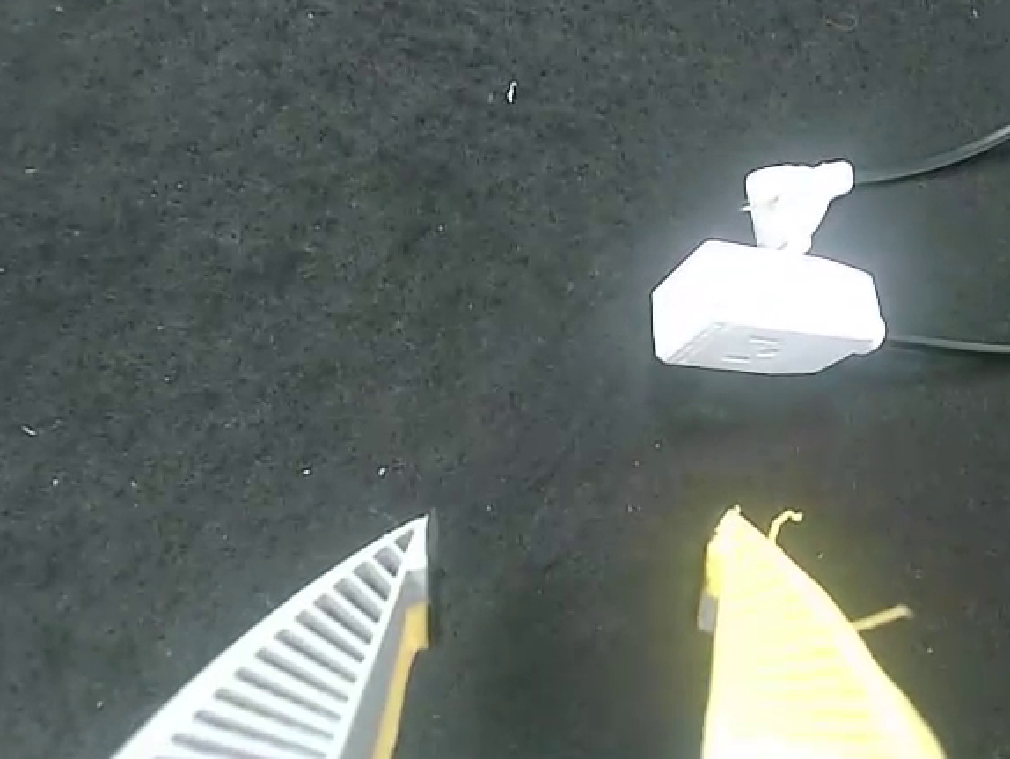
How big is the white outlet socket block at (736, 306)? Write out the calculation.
Physical size: about 5.6 cm
Endpoints: (651, 297), (884, 323)
Apparent size = sqrt((884 - 651)^2 + (323 - 297)^2) = 234 px
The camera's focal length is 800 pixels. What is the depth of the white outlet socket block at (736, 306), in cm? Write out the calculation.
Distance = focal length * physical size / apparent size = 800 * 5.6 / 234 = 19.1 cm
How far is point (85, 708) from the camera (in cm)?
15.8
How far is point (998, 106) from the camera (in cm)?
26.6
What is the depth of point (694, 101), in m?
0.238
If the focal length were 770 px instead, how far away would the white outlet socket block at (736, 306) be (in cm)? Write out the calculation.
Distance = focal length * physical size / apparent size = 770 * 5.6 / 234 = 18.4 cm
